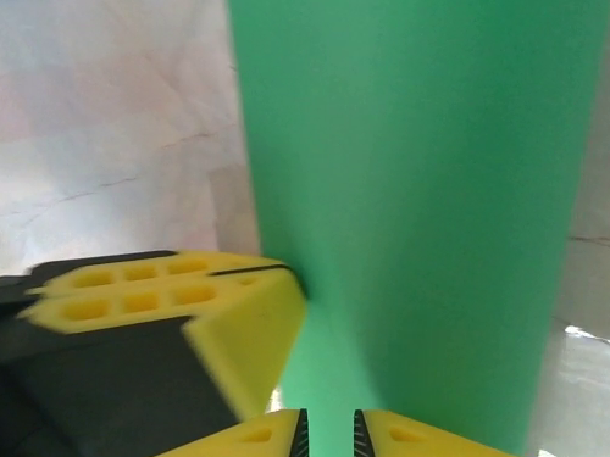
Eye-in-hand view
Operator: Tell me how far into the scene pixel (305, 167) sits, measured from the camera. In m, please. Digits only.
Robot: 0.120
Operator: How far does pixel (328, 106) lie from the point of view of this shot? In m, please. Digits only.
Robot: 0.109
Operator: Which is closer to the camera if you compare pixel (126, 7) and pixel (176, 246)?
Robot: pixel (126, 7)
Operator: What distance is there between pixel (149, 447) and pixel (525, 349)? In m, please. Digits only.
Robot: 0.086
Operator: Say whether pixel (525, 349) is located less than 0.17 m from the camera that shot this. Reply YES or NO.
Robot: YES
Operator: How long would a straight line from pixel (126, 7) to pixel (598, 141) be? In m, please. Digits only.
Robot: 0.124
